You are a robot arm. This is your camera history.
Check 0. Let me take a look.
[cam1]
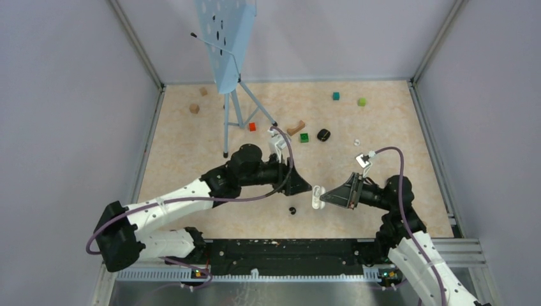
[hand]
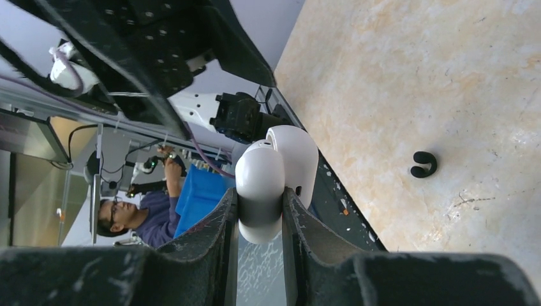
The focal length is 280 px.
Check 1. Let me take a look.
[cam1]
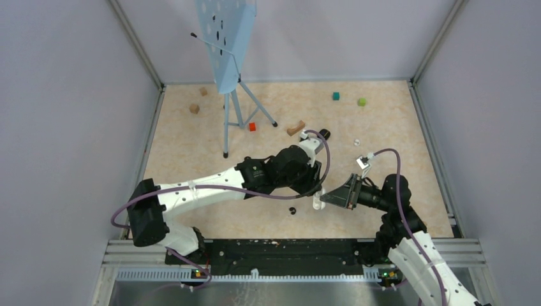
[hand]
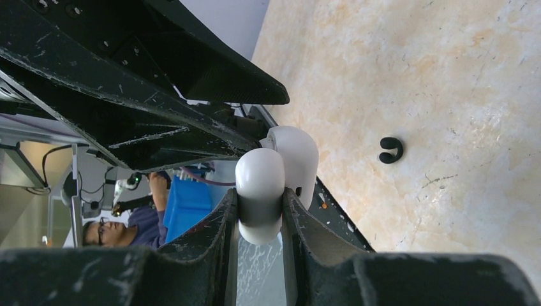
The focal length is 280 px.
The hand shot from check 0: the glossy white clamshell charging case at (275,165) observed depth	0.127 m
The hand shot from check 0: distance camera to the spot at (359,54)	0.425 m
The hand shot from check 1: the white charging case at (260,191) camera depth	0.125 m
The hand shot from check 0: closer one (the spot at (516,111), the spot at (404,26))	The spot at (516,111)
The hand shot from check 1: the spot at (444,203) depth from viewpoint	0.224 m
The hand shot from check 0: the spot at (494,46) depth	0.241 m
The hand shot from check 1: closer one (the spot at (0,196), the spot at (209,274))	The spot at (209,274)
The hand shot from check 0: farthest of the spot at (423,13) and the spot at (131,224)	The spot at (131,224)
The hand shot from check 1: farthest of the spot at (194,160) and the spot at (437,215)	The spot at (437,215)
